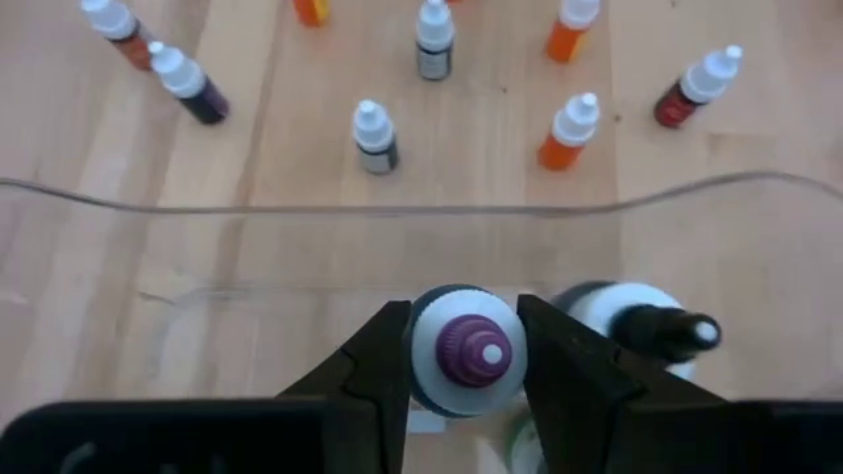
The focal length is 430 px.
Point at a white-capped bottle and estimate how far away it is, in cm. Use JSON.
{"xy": [435, 26], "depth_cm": 19.7}
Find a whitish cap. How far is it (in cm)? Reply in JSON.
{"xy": [370, 119], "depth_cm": 17.9}
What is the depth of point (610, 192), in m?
0.210
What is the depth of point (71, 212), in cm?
21.3
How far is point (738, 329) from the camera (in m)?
0.190
